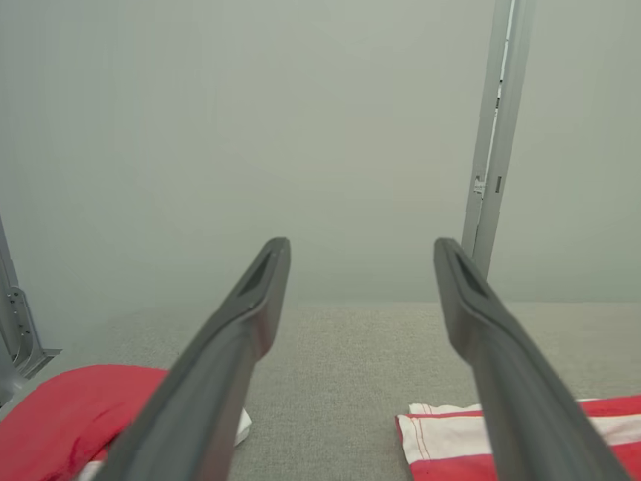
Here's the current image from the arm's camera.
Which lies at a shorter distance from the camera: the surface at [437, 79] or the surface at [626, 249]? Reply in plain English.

It looks like the surface at [437, 79] is nearer.

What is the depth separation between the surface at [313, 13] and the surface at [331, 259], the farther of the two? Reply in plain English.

That's about 16.0cm.

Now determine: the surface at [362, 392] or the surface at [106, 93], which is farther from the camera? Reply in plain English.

The surface at [106, 93] sits farther back.

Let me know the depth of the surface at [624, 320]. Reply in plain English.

Its depth is about 46.1cm.

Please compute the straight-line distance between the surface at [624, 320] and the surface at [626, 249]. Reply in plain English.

They're about 42.5cm apart.

